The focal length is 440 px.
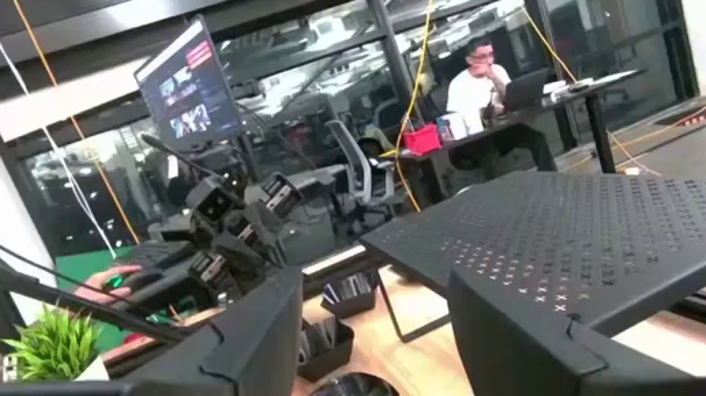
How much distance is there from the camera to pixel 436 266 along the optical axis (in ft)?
1.147

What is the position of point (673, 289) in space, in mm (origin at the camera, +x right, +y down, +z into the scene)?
(164, 47, 229)

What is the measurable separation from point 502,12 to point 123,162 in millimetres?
3097

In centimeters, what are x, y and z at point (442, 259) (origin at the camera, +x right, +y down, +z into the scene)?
(7.2, 4.9, 35.8)

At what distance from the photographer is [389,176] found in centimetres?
296.4

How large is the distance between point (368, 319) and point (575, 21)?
3.923m

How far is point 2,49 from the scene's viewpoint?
8.183 ft

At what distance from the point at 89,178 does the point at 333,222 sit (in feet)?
5.560

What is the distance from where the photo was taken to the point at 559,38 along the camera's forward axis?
12.025ft

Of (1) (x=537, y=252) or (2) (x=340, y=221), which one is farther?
(2) (x=340, y=221)

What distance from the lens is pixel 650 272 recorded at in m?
0.242

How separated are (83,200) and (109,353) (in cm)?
262.0

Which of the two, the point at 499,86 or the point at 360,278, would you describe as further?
the point at 499,86

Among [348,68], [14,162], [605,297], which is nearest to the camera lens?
[605,297]

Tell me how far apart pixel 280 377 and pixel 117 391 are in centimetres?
5.1

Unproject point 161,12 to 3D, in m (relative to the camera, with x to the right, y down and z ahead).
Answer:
(-1.214, -1.174, 2.764)

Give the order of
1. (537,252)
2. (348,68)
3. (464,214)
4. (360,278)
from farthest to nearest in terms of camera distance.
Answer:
(348,68)
(360,278)
(464,214)
(537,252)

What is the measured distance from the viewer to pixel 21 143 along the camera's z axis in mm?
2770

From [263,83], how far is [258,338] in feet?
10.986

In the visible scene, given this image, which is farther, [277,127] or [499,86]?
[277,127]

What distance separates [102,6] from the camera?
8.788ft

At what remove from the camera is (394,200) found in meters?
3.008

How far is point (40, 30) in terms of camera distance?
8.446 feet
